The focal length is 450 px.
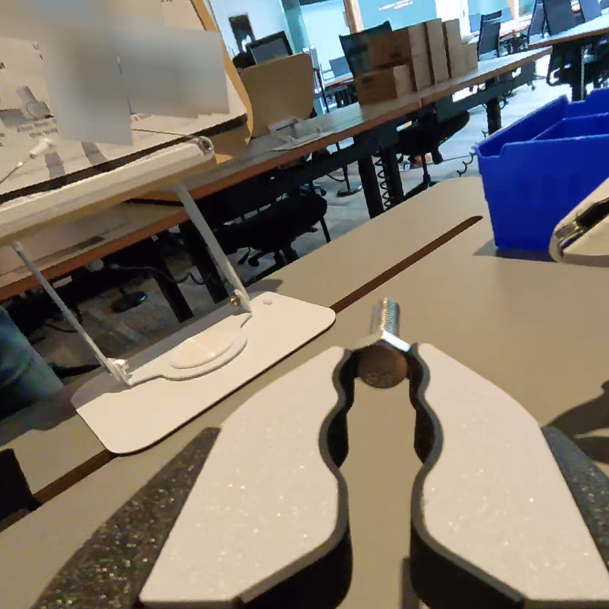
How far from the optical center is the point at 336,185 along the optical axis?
188.03 inches

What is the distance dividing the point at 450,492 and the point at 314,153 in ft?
6.80

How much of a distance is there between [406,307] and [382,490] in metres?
0.21

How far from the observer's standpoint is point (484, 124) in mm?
4873

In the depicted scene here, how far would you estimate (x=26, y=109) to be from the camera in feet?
1.34

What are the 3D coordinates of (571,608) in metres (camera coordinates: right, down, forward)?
(0.037, 0.042, 0.051)

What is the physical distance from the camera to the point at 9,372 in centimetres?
66.0

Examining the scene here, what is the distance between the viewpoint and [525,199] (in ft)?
1.38

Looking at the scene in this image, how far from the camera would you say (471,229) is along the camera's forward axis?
0.54m

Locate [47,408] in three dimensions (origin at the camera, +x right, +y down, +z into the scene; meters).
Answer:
(-0.235, 0.103, 0.462)

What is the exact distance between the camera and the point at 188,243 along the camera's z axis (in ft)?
6.77

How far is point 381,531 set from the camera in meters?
0.21

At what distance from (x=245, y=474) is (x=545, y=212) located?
42.2cm

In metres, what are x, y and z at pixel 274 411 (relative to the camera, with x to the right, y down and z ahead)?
(-0.006, 0.024, 0.100)

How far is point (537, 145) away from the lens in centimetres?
38.6
